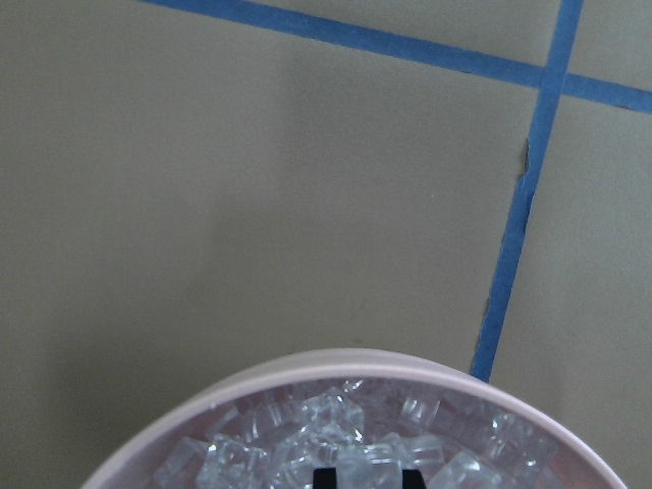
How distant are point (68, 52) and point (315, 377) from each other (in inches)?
7.47

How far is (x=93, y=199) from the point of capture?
22.1cm

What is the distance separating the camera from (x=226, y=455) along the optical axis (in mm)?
177

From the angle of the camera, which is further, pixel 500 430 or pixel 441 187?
pixel 441 187

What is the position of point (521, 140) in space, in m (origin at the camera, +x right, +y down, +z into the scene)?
(0.091, -0.048, 0.222)

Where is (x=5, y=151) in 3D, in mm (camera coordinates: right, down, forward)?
(-150, -43, 219)

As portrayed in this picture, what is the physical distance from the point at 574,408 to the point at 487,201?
11.3 centimetres

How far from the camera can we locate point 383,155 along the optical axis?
0.727 ft

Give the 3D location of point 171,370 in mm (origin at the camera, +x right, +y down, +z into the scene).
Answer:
(-76, 62, 230)

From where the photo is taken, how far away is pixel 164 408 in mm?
231

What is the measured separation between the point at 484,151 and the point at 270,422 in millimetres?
153

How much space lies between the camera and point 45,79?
21.6cm

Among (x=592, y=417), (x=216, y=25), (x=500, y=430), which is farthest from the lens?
(x=592, y=417)

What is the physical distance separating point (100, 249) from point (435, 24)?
18.8cm

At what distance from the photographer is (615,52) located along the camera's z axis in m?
0.219

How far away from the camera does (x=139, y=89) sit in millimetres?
217

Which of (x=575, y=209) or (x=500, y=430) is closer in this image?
(x=500, y=430)

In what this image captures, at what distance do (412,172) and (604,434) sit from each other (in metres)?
0.164

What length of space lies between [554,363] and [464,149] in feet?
0.376

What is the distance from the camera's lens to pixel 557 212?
225mm

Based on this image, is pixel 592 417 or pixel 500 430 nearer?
pixel 500 430

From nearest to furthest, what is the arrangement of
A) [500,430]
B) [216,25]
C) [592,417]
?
[500,430] → [216,25] → [592,417]

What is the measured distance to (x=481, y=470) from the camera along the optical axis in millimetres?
168
